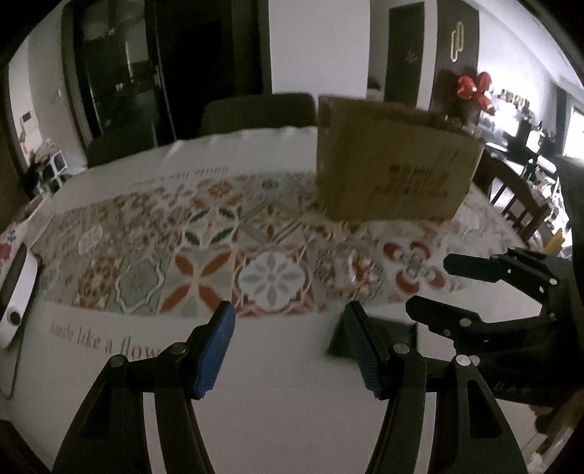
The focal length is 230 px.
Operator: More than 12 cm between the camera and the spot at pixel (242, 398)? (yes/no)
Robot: yes
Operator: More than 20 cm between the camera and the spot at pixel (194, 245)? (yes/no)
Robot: yes
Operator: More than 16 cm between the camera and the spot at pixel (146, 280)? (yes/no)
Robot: yes
